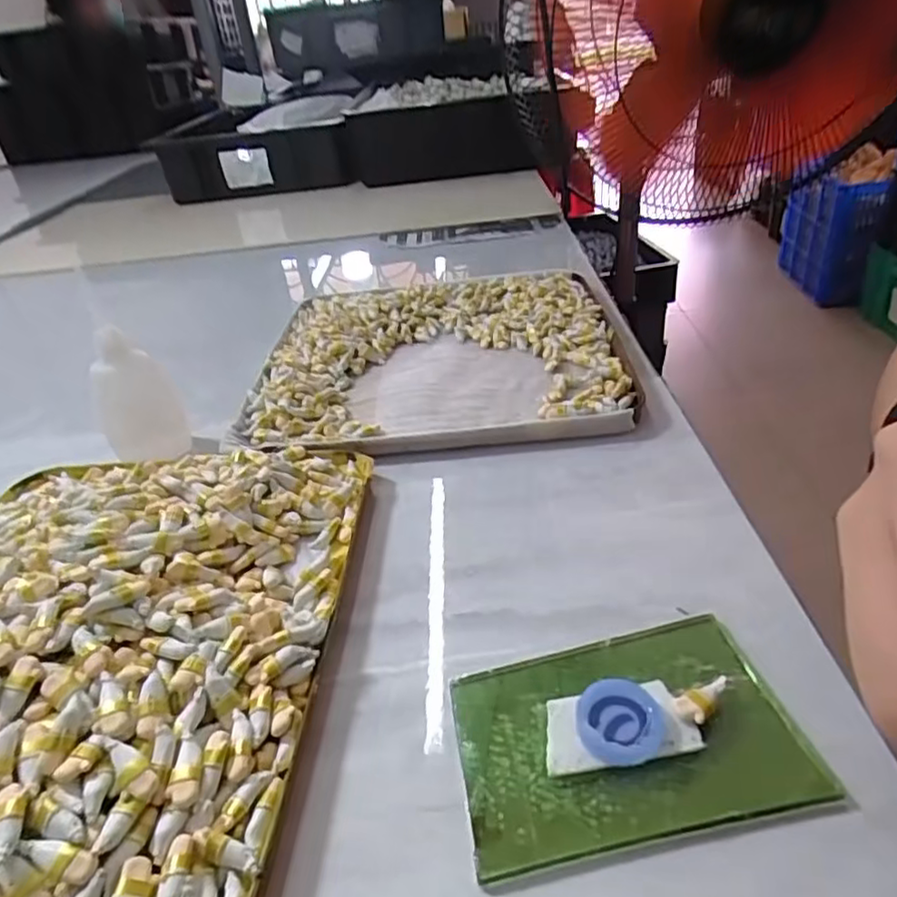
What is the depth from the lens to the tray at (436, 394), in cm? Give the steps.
Edge pixels: (231, 429), (639, 391)
Physical size parallel to the image plane ≈ 28.5 cm
Size in pixels = √((639 - 231)² + (429 - 391)²) = 410 px
Focal length ≈ 630 px
Depth = focal length · physical size / size in pixels = 630 · 28.5 / 410 = 43.8 cm
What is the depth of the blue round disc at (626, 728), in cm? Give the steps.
Edge pixels: (576, 722), (667, 722)
Physical size parallel to the image plane ≈ 2.9 cm
Size in pixels = 667 - 576 = 91 px
Depth = focal length · physical size / size in pixels = 630 · 2.9 / 91 = 20.1 cm
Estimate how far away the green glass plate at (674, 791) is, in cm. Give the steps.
Edge pixels: (474, 870), (840, 781)
Physical size parallel to the image plane ≈ 12.1 cm
Size in pixels = √((840 - 474)² + (870 - 781)²) = 377 px
Depth = focal length · physical size / size in pixels = 630 · 12.1 / 377 = 20.2 cm
